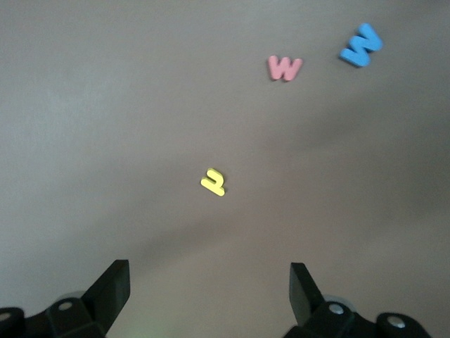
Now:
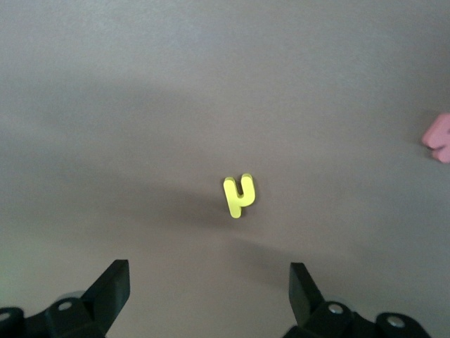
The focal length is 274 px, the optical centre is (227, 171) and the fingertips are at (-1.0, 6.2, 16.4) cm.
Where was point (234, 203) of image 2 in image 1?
[216, 188]
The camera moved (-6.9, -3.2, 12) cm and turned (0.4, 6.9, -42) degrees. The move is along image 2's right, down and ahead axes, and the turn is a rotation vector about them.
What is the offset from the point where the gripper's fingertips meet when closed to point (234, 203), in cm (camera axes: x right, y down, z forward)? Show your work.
In image 1: (216, 188)
Lens distortion: small
Corrected for the turn = (216, 188) rotated by (-0.4, -6.9, 42) degrees = (176, 166)
Disparity in x = 176 - 234 = -58 px
Pixels from centre = 176 - 227 = -51 px
Depth = (focal length * move right - pixels from centre * move ahead) / disparity = (274 * (-6.9) - (-51) * 12) / (-58) = (-1890.6 - (-612)) / (-58) = -1278.6 / (-58) = 22.0 cm
Right of the camera = (x - centre x) * depth / focal length = (234 - 227) * 22.0 / 274 = 0.6 cm
Down from the camera = (y - centre y) * depth / focal length = (203 - 171) * 22.0 / 274 = 2.6 cm
From the fingertips = (right, down, depth) - fingertips = (0.6, 2.6, 22.0) - (-1.0, 6.2, 16.4) = (1.6, -3.6, 5.6) cm
Between the fingers? no
